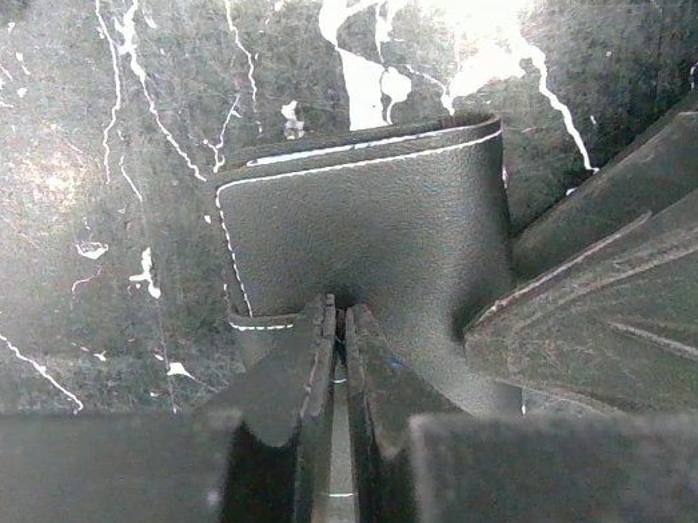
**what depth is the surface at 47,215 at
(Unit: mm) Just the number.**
168

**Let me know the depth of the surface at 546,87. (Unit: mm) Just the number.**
150

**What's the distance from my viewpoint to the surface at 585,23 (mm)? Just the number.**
143

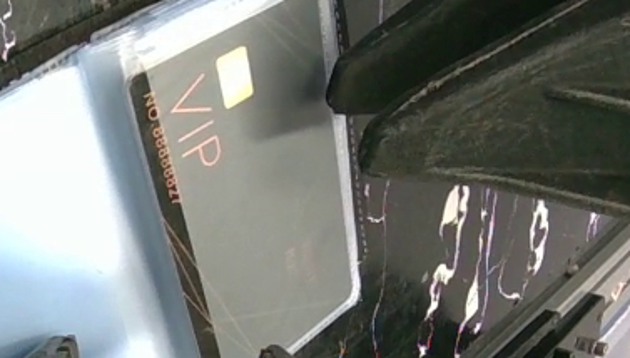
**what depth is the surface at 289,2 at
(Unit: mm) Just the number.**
162

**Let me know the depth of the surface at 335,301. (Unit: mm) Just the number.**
201

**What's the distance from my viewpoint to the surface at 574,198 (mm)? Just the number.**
164

